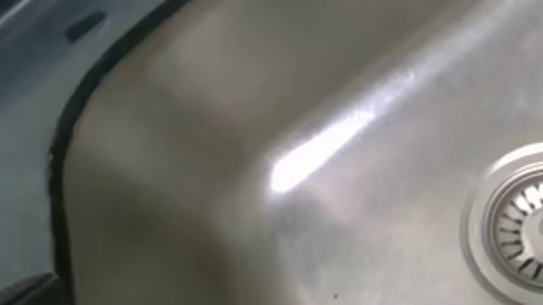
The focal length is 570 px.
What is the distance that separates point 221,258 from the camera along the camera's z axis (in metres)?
0.421

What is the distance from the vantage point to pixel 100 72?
14.16 inches

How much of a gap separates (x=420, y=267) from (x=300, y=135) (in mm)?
134

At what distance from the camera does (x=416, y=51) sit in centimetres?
42.3

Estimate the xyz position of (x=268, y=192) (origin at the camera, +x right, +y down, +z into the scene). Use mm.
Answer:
(0, 30, 443)

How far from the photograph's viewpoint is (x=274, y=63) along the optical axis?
15.72 inches

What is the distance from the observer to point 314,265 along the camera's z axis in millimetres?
414

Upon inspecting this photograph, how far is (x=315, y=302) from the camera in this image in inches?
15.71

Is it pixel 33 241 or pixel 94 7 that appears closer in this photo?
pixel 33 241

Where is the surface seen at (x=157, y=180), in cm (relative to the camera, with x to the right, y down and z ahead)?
(-7.3, 1.8, 39.1)

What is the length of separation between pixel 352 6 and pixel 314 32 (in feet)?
0.107

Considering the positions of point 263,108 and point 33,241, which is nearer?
point 33,241

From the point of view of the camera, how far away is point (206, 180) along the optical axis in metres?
0.421

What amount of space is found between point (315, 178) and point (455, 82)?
0.130 meters

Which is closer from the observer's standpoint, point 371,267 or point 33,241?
point 33,241

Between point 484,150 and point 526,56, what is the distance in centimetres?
7.9

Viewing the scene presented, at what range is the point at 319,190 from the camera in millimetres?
439

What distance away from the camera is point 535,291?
0.330 m

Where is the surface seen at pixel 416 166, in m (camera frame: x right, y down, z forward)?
(0.106, 0.010, 0.405)

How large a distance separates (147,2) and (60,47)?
7.2 cm

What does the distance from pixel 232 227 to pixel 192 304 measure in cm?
8.8
